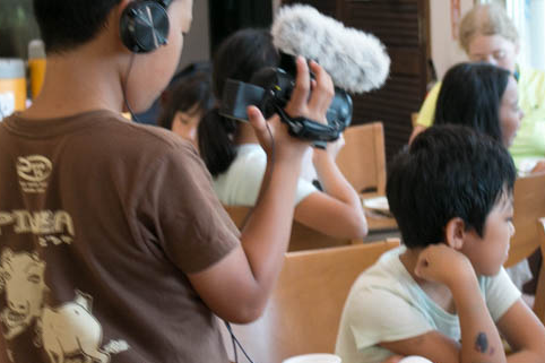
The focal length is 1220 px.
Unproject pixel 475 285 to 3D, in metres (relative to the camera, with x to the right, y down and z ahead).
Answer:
(0.32, 0.16, 1.92)

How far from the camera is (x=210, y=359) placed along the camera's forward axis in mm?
1367

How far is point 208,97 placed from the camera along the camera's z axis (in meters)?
3.97

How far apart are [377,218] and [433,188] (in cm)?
158

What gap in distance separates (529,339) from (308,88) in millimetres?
793

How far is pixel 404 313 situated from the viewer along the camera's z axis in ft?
6.46

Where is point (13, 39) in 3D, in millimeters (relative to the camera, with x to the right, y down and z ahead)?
(-1871, -1032, 8953)

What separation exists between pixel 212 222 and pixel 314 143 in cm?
20

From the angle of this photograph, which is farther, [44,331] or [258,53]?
[258,53]

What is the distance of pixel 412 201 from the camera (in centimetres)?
203

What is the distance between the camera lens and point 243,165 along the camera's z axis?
311 centimetres

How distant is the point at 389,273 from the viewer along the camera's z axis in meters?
2.03

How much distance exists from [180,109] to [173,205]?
263 centimetres

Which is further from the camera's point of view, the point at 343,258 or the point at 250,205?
the point at 250,205

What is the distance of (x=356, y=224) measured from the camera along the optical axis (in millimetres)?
3039

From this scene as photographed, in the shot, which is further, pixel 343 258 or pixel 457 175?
pixel 343 258

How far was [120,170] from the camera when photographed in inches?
50.9

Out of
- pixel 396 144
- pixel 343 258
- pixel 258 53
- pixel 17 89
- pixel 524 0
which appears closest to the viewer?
pixel 343 258

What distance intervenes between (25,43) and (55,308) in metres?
7.96

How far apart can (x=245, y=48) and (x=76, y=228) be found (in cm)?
178

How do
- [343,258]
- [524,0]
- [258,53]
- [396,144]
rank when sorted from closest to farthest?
[343,258]
[258,53]
[524,0]
[396,144]

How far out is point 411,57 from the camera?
6.21 meters

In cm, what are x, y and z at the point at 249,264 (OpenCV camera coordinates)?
(-3, 9, 137)
